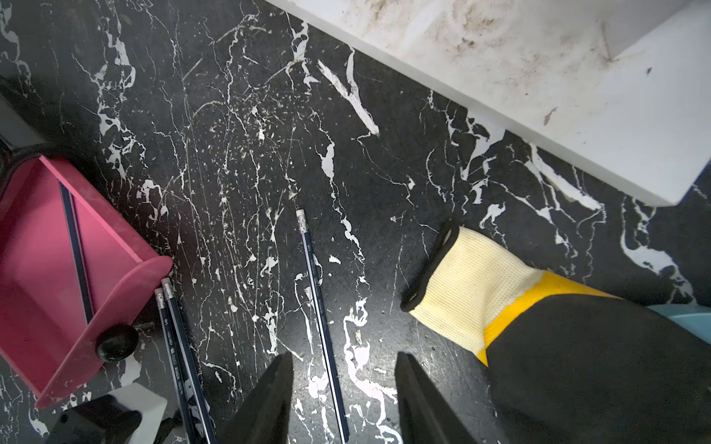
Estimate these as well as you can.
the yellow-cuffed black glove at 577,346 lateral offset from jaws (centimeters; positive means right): +14.5
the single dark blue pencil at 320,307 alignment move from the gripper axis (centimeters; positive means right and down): (-2.3, +6.6)
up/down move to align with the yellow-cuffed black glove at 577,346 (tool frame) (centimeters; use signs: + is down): +4.5
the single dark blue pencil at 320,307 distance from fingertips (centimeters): 12.1
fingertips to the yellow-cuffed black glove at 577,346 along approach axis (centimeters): 4.6
